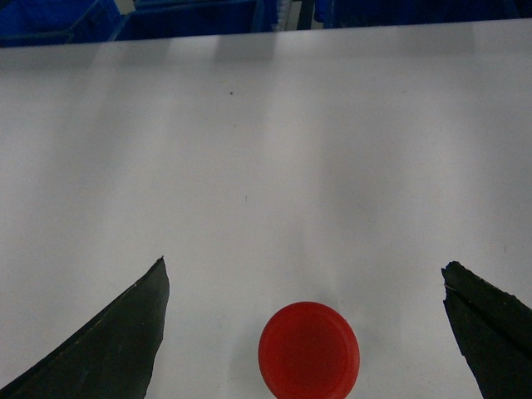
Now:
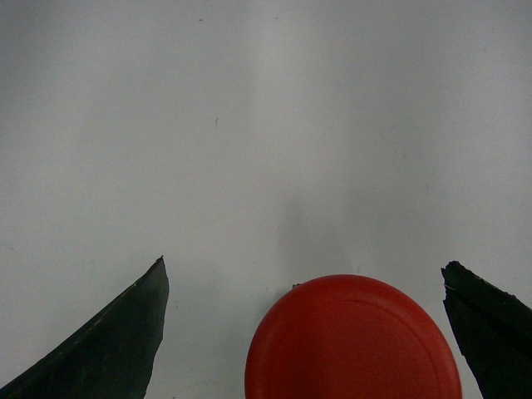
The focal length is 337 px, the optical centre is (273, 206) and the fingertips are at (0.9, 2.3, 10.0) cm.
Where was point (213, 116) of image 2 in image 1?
[243, 195]
